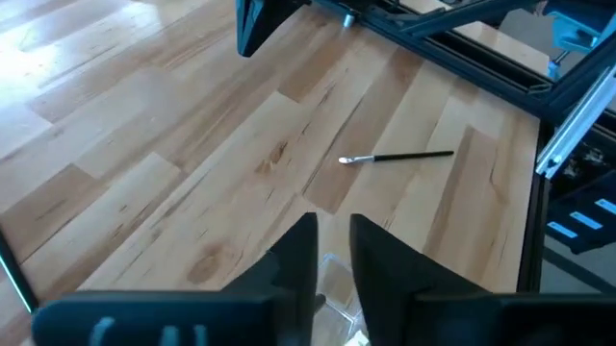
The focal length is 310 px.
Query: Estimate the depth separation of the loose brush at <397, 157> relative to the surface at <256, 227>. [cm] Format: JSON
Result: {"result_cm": 7.4}
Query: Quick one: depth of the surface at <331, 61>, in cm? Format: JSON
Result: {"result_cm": 41.8}
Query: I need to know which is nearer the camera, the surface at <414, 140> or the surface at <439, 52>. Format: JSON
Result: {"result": "surface at <414, 140>"}
